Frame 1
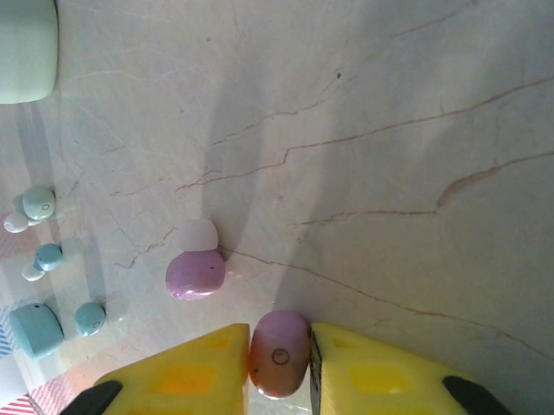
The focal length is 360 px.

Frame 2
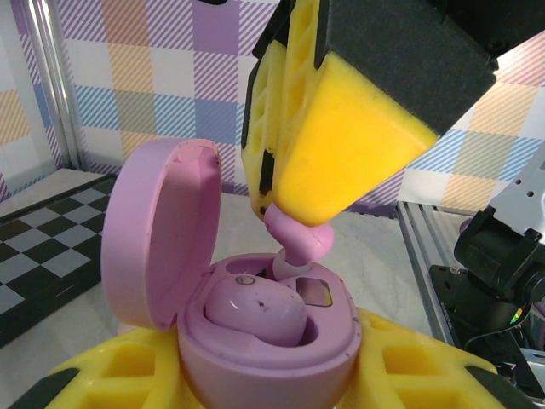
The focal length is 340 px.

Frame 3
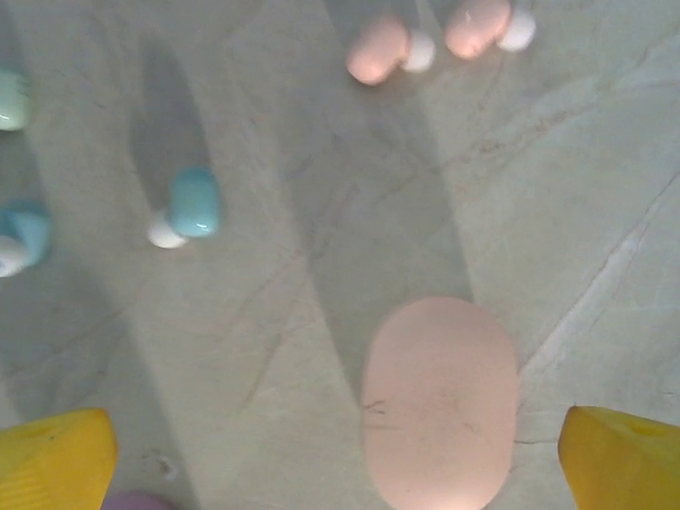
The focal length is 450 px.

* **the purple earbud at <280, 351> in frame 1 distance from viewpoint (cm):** 8.5
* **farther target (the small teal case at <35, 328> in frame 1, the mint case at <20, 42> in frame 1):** small teal case
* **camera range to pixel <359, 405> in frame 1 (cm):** 5.6
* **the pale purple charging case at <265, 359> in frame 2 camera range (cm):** 5.5
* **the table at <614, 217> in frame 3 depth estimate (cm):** 14.2
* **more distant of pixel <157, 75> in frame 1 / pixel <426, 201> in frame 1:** pixel <157, 75> in frame 1
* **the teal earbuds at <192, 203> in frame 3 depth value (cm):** 13.3
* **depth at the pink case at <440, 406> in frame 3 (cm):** 11.8
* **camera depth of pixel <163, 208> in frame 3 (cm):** 14.4
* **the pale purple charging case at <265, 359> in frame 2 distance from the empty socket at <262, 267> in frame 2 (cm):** 4.5
